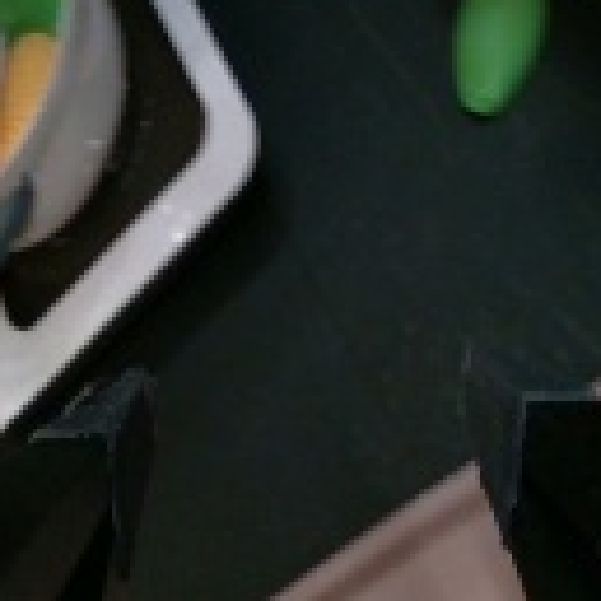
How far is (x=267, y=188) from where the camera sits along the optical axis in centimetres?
36.6

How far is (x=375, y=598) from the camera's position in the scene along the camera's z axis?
1.001 ft

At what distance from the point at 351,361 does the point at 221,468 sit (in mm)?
72

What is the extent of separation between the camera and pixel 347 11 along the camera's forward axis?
1.230 feet

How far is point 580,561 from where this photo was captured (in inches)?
4.64

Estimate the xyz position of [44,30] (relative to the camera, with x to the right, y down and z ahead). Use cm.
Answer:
(-12.3, -9.8, 34.7)

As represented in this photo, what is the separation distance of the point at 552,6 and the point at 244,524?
224 millimetres

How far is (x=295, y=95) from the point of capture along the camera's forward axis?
0.374 meters

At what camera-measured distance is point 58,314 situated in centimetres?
35.5

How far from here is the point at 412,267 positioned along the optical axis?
33.0 centimetres

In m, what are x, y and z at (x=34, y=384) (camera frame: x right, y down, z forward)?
(-0.130, 0.031, 0.352)

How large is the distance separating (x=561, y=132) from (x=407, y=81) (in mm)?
73

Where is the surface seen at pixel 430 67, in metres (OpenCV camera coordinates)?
(0.061, -0.083, 0.350)

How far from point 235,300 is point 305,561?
0.100 m

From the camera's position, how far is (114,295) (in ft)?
1.137

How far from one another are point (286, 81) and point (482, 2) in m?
0.100

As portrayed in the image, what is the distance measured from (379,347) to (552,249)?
0.079 meters

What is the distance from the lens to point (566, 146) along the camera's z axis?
318mm
